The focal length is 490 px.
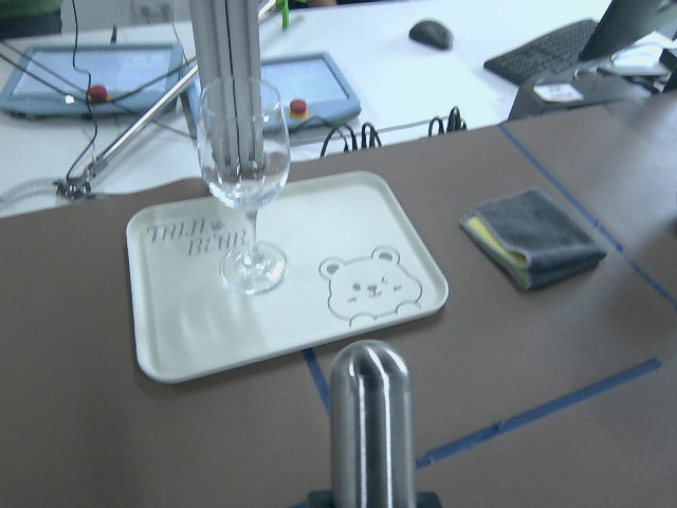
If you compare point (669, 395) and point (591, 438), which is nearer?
point (591, 438)

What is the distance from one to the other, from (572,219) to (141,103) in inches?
28.37

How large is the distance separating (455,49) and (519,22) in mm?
268

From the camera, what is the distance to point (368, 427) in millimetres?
120

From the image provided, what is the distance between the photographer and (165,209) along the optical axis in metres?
0.57

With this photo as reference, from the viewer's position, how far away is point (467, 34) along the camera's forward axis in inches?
47.53

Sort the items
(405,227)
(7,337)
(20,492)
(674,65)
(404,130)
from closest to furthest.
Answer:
(20,492), (7,337), (405,227), (404,130), (674,65)

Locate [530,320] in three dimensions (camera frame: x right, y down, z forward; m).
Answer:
(0.197, 0.065, 0.508)

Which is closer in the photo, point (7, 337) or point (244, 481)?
point (244, 481)

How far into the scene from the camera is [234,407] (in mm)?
420

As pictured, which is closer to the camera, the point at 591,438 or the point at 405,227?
the point at 591,438

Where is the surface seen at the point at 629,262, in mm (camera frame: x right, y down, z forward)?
(342, 7, 577)

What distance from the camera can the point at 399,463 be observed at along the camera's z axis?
11.8 cm

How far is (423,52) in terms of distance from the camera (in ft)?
3.69

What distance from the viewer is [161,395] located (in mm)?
423

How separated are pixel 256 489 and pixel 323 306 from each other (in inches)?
7.19

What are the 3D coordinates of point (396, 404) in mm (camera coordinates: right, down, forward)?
(14, 37, 123)

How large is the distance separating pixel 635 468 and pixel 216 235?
1.503 ft

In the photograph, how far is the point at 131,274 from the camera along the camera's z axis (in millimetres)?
496

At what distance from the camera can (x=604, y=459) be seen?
1.356 ft

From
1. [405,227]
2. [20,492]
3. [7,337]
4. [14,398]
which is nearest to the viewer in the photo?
[20,492]

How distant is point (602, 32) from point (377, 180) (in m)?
0.50

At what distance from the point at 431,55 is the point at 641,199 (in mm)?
625
